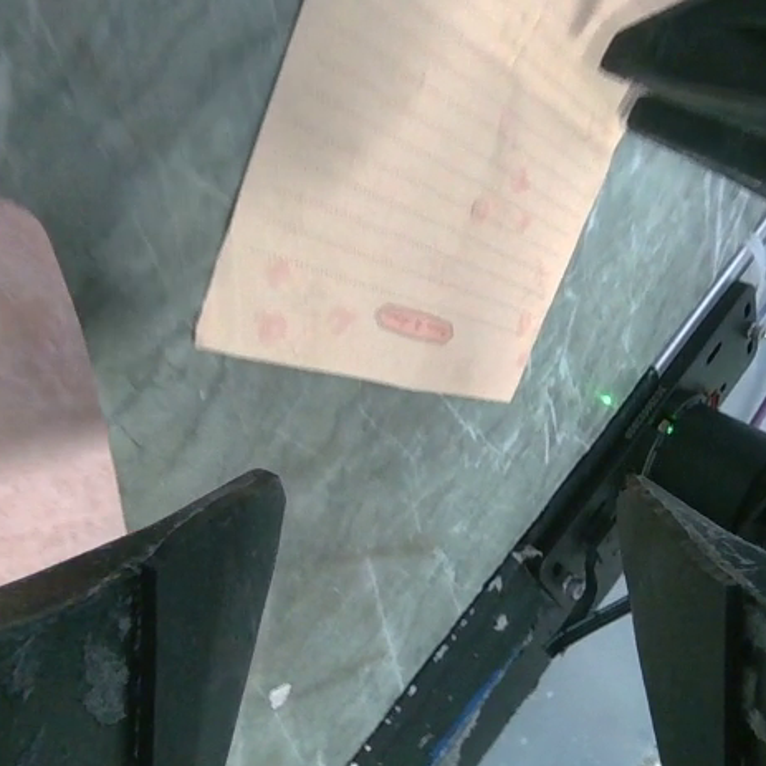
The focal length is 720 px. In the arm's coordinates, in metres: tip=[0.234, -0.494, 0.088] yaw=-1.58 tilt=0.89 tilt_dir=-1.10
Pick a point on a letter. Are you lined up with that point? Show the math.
Letter: at (422, 232)
Going straight down, the gripper lands at: (257, 374)
Gap right in the picture ≈ 0.058 m
Gap up in the picture ≈ 0.028 m
Picture right, in the arm's axes = (cos(yaw), sin(yaw)) = (cos(-1.58), sin(-1.58)) = (-0.009, -1.000)
Picture up, in the arm's axes = (-sin(yaw), cos(yaw)) = (1.000, -0.009)
Move = gap right × picture right + gap up × picture up = 0.058 × (-0.009, -1.000) + 0.028 × (1.000, -0.009) = (0.027, -0.058) m
New position = tip + move = (0.234, -0.494) + (0.027, -0.058) = (0.261, -0.552) m
Length of the move = √(0.027² + (-0.058)²) = 0.064 m
Lined up (within 0.02 m)? 0.064 ≥ 0.02, so no
